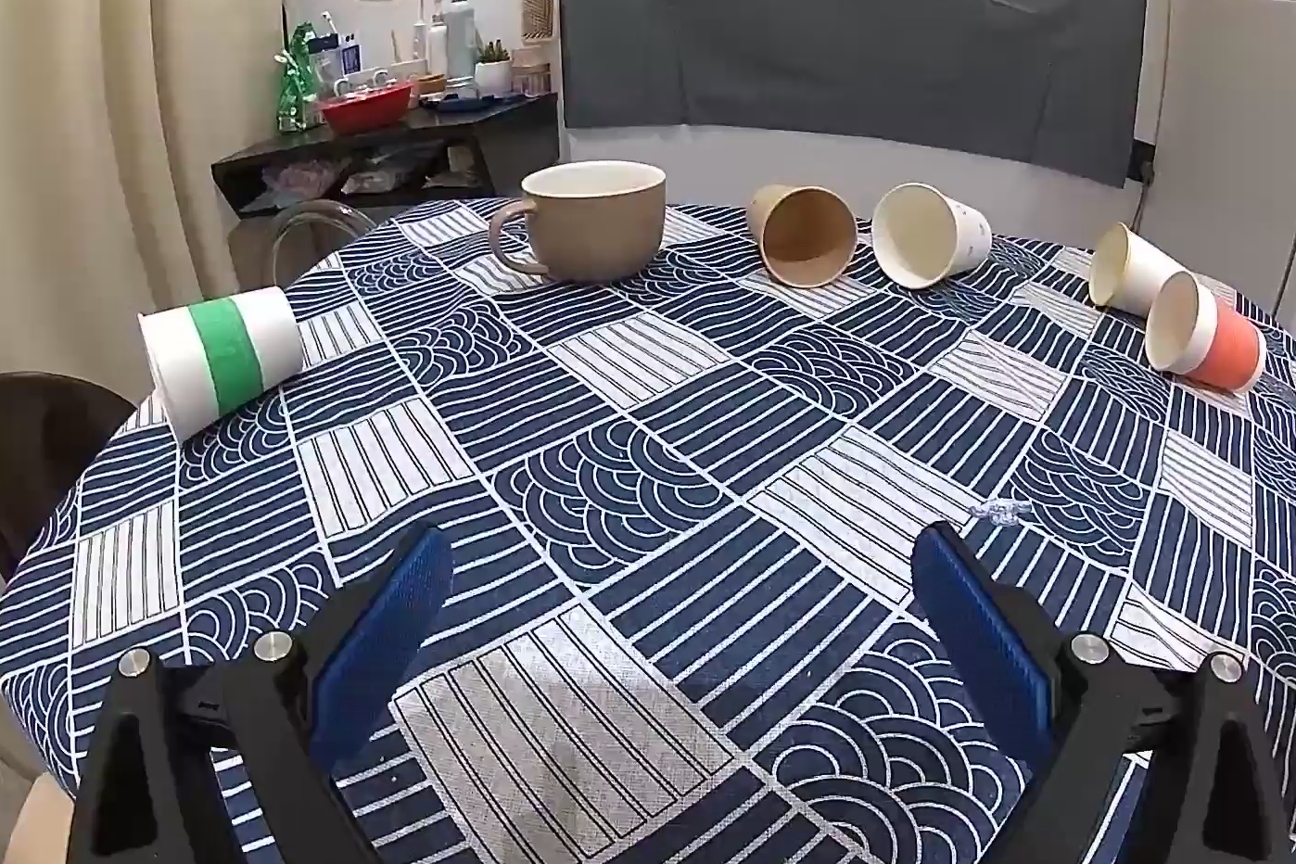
From the camera's view, which of left or right makes the statement 'the brown paper cup at (x=801, y=229) lies to the ___ of the beige mug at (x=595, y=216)' true?
a: left
b: right
b
Which side of the plain white cup at (x=930, y=237), right or left in the image, would need padding to protect it from a sideways knock against the beige mug?
a: left
b: right
a
Imagine wiping the image blank with a sideways stroke beginning at the left border. Does the plain white cup at (x=930, y=237) vanish ahead of the centre point?
a: yes
b: no
b
